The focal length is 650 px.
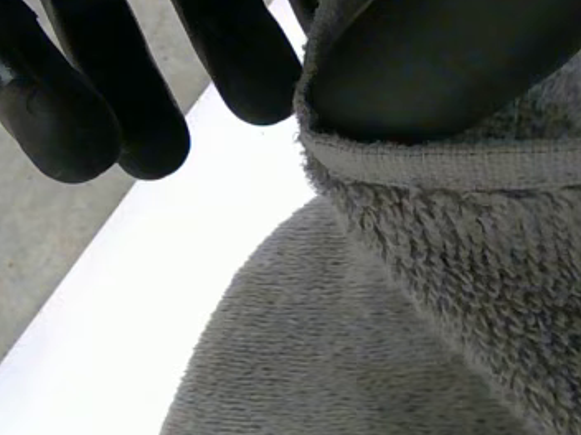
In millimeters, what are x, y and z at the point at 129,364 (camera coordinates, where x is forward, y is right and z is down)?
(406, -101, 93)

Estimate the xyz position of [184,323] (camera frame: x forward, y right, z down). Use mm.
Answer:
(390, -64, 64)

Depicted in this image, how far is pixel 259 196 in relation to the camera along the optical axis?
0.43m

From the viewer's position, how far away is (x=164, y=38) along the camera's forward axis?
0.68m

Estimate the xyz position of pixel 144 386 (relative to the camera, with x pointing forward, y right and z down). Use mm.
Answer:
(372, -84, 97)

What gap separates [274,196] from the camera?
1.360 ft

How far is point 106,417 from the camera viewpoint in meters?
0.38

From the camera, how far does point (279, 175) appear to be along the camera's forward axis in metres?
0.43

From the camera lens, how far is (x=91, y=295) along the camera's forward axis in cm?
54.5

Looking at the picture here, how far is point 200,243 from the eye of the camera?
451mm

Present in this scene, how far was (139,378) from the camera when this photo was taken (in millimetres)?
385

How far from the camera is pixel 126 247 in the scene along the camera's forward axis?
0.56m
